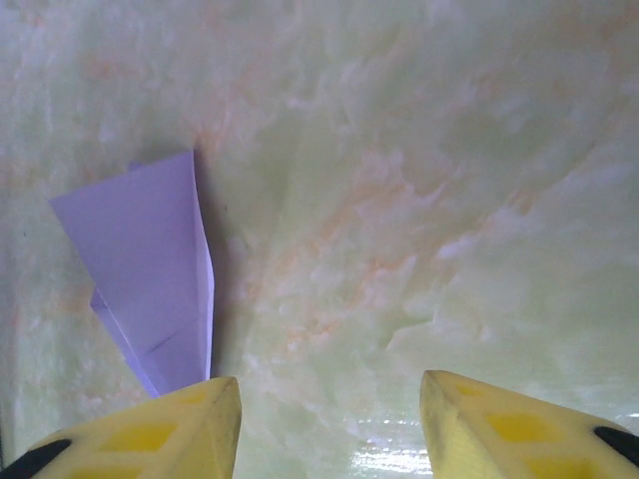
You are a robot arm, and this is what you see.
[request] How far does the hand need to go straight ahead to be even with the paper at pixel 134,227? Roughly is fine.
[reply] 13 cm.
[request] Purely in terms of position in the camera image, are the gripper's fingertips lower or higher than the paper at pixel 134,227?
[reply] Lower.
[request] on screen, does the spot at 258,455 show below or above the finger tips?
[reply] Below.
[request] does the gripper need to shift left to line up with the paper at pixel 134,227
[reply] Yep.
